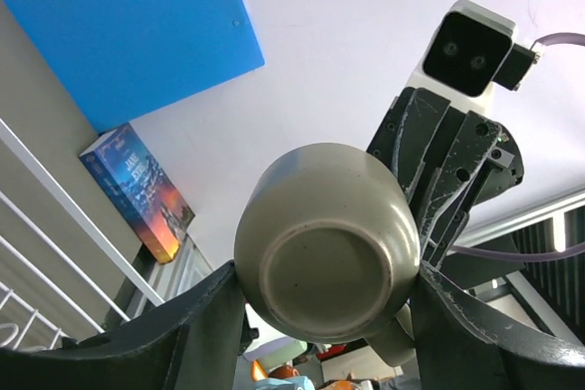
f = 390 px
<question>Looking at this photo, what's the depth of the handle at (x=393, y=342) in centimetres? Number only.</question>
<answer>14.8</answer>
<question>Relative to the gripper, how far over to the left or right is the handle at (x=393, y=342) in centimetres? Number only. Use signs: + is left.</question>
<answer>-2.6</answer>
